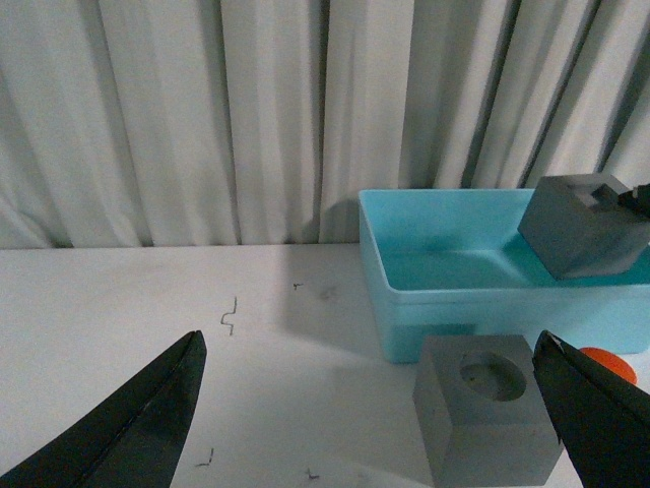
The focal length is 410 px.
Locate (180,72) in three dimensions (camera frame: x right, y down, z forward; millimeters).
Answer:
(-171, -209, 476)

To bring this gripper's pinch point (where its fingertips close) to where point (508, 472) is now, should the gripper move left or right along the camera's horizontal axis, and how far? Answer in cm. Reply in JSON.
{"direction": "right", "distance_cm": 12.7}

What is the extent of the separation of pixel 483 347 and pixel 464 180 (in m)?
0.333

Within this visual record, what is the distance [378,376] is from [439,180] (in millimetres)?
308

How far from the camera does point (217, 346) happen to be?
0.451 m

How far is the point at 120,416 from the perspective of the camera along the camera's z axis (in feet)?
0.229

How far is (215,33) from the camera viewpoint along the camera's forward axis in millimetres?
466

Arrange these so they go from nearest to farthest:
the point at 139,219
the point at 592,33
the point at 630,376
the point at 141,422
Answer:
1. the point at 141,422
2. the point at 630,376
3. the point at 592,33
4. the point at 139,219

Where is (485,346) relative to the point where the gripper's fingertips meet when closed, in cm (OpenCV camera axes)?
(12.6, 5.9, 23.7)

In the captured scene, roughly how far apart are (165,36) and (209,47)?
4.9 cm

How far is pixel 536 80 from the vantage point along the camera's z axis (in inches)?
20.00

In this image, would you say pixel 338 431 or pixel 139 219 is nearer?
pixel 338 431

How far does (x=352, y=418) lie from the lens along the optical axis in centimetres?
37.4

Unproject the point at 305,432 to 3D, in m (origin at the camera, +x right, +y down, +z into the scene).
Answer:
(-0.017, 0.163, 0.361)

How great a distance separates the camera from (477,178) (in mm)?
592

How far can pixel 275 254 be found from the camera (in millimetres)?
614

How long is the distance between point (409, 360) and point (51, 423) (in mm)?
347

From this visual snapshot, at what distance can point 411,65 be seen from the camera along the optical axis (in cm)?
50.4

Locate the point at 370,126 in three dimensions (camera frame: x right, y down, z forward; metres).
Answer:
(0.058, -0.158, 0.521)

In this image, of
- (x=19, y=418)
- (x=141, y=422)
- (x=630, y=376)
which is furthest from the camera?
(x=19, y=418)

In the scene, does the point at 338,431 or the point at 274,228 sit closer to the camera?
the point at 338,431

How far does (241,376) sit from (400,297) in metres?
0.183

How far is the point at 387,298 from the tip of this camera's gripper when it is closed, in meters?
0.283

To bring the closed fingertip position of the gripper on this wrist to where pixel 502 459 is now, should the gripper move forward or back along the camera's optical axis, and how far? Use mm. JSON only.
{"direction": "forward", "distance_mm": 188}

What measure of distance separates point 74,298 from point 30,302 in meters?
0.052

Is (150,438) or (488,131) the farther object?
(488,131)

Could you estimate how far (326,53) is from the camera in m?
0.487
